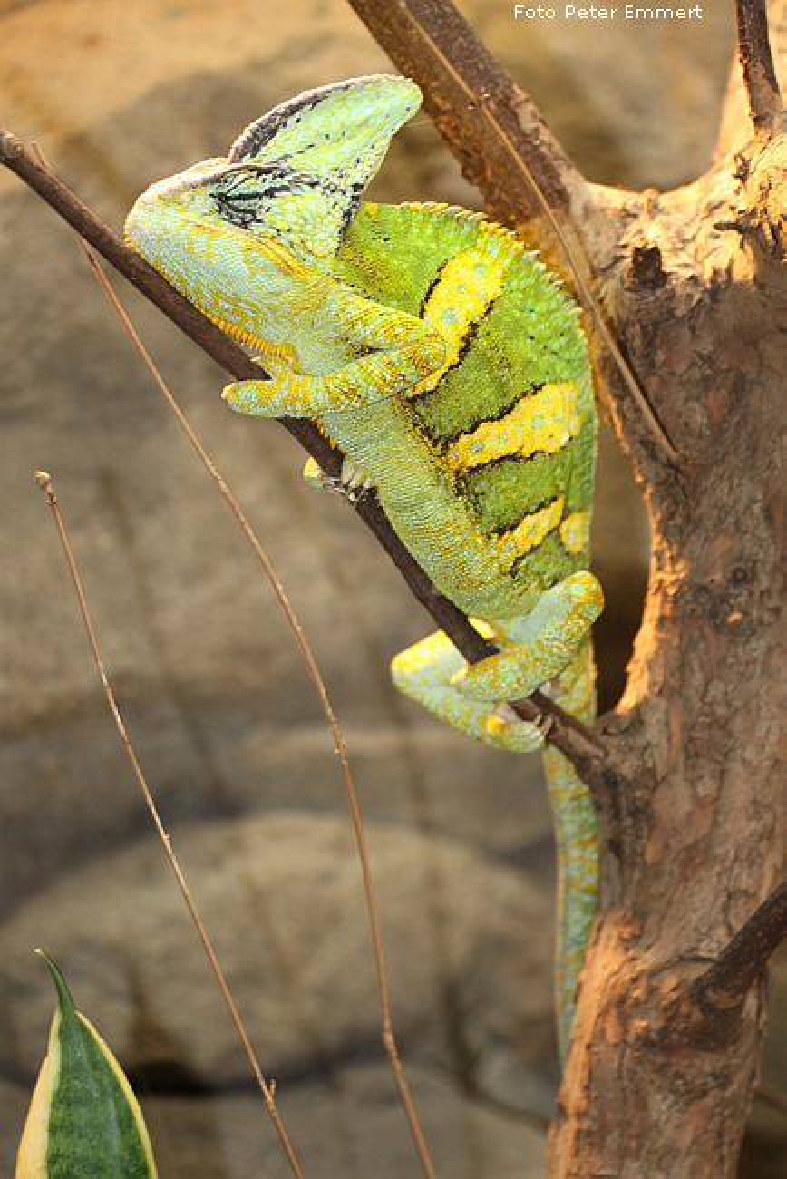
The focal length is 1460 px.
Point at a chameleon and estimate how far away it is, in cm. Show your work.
Pixel: (416, 409)
Edge pixels: (278, 111), (568, 1040)
Apparent size = sqrt((568 - 278)**2 + (1040 - 111)**2) = 973 px
Actual size ~ 27.0 cm
Distance from the camera = focal length * actual size / apparent size = 1460 * 27.0 / 973 = 40.5 cm
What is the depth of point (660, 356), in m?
0.423
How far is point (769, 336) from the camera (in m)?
0.416
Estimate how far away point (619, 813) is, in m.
0.443
